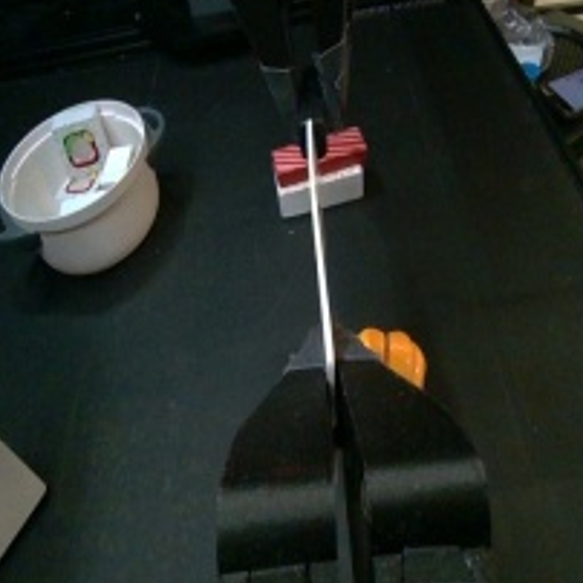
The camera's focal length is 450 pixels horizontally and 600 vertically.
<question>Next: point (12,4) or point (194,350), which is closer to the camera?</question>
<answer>Point (194,350) sits closer.</answer>
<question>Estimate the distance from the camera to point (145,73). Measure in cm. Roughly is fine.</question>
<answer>Looks like 62 centimeters.</answer>
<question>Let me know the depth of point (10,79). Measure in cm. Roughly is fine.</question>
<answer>65 centimeters.</answer>
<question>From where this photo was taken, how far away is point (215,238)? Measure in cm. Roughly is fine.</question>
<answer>Around 42 centimeters.</answer>
